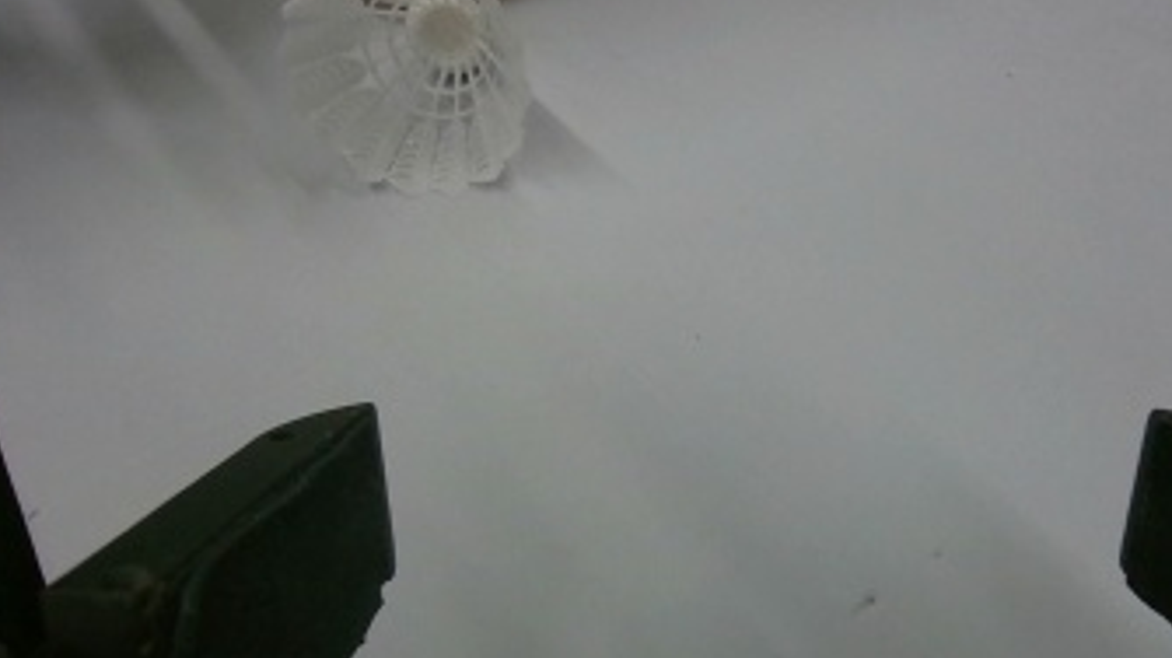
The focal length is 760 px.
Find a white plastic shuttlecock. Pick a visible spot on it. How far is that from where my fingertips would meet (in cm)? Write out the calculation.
Where the fingertips would meet: pixel (751, 442), depth ≈ 11.2 cm
White plastic shuttlecock: pixel (400, 54), depth ≈ 22.9 cm
Ahead = object depth - fingertip depth = 22.9 - 11.2 = 11.7 cm
Right of the fingertips ≈ -9.6 cm
Down from the fingertips ≈ -10.9 cm
Total distance = √(ahead² + right² + down²) = √(11.7² + (-9.6)² + (-10.9)²) = 18.7 cm
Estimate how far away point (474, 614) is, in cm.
14.3
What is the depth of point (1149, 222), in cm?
21.2
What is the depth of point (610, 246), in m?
0.20
